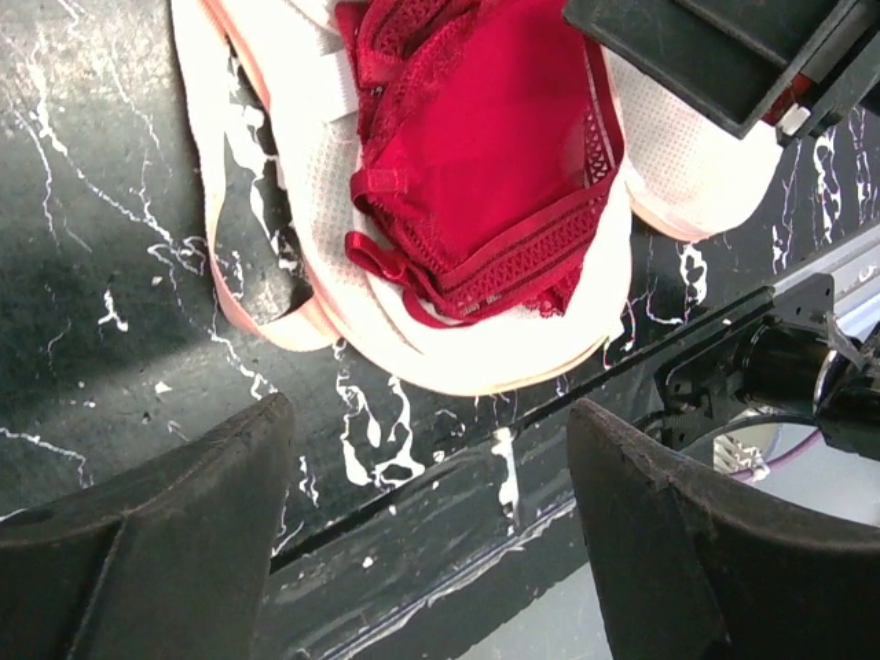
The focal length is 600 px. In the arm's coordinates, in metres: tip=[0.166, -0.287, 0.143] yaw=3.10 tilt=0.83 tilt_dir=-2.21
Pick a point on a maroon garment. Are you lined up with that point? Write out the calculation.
Maroon garment: pixel (490, 134)
Going straight down, the gripper lands at: (283, 325)
Gap right in the image: about 0.081 m
Gap up in the image: about 0.078 m
Image right, in the arm's axes = (cos(yaw), sin(yaw)) = (cos(3.10), sin(3.10)) = (-0.999, 0.042)
Image up, in the arm's axes = (-sin(yaw), cos(yaw)) = (-0.042, -0.999)
Move = gap right * image right + gap up * image up = 0.081 * (-0.999, 0.042) + 0.078 * (-0.042, -0.999) = (-0.084, -0.075) m
New position = tip + move = (0.166, -0.287) + (-0.084, -0.075) = (0.082, -0.362) m
Distance to move = sqrt((-0.084)^2 + (-0.075)^2) = 0.113 m
Lined up (within 0.02 m)? 0.113 >= 0.02, so no
